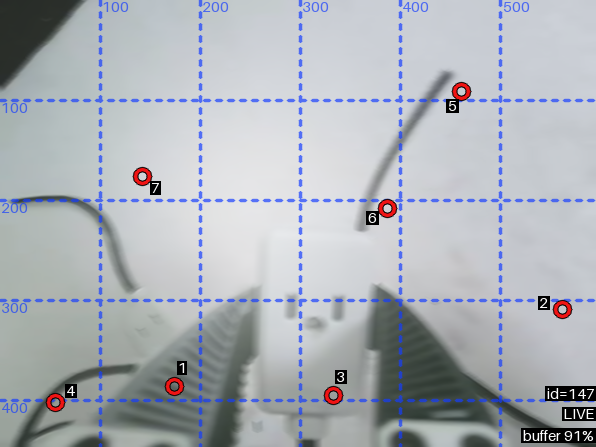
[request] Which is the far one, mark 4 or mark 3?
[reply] mark 4
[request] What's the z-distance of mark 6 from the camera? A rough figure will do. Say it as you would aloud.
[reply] twenty-three centimetres
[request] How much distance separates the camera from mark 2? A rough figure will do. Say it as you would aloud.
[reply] twenty-two centimetres
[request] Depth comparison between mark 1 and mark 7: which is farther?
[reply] mark 7
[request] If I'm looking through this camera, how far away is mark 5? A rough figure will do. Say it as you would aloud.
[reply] twenty-two centimetres
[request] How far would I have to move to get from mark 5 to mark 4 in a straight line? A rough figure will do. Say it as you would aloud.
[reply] thirty centimetres
